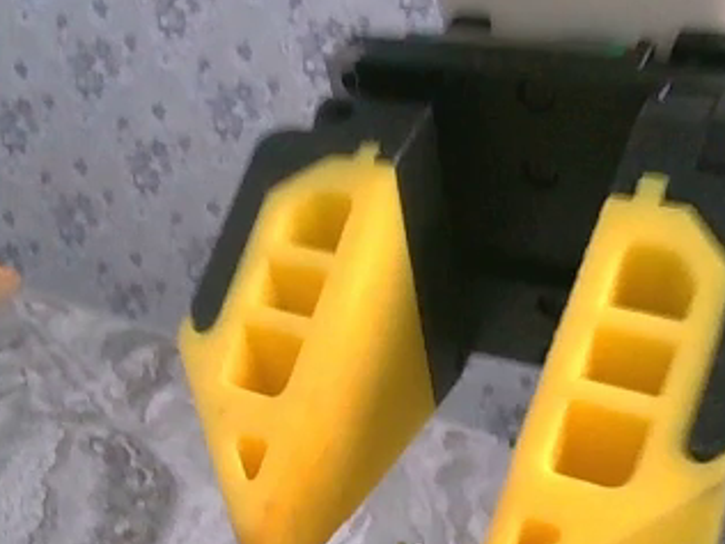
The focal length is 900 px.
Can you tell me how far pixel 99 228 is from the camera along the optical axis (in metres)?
0.78

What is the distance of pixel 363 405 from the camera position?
0.14m

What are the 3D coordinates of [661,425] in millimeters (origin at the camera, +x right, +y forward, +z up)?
(37, 108, -19)

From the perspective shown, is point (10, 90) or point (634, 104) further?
point (10, 90)

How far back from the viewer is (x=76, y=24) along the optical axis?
0.71 meters

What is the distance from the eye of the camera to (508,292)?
0.17 m

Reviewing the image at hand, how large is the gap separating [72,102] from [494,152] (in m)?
0.65

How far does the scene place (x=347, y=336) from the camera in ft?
0.43

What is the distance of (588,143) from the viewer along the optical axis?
14.6 centimetres

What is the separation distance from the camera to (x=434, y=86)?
150mm

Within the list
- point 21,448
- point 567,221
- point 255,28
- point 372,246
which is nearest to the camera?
point 372,246

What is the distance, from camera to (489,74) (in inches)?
5.70

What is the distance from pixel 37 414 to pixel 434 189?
19.12 inches

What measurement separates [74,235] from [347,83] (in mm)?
664

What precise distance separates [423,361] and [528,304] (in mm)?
25

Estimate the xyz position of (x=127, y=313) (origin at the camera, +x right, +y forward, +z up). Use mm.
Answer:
(-207, 798, -37)

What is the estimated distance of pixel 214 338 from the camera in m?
0.14

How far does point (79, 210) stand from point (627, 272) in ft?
2.32

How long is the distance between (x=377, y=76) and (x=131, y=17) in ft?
1.97

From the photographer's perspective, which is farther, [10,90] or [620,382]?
[10,90]

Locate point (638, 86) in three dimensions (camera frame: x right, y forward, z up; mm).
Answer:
(42, 137, 28)

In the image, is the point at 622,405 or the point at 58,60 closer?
the point at 622,405

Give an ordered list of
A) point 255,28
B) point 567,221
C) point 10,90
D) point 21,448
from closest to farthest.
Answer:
1. point 567,221
2. point 21,448
3. point 255,28
4. point 10,90
